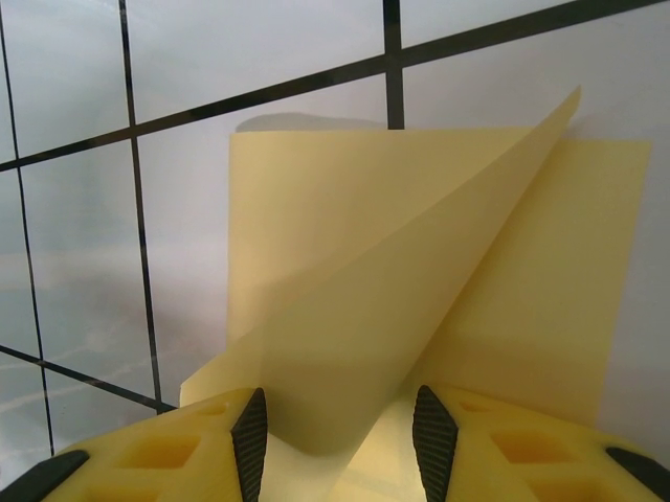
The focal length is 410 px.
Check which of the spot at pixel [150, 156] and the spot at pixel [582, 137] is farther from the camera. The spot at pixel [150, 156] lies farther out.
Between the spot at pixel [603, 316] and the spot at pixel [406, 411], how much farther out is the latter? 2.4 centimetres behind.
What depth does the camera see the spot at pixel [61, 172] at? I'd estimate 17.6 centimetres.
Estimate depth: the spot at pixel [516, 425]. Maybe 7.0 centimetres.
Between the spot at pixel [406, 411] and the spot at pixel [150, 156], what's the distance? The distance is about 11.5 centimetres.
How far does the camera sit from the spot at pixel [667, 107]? Approximately 6.5 centimetres.
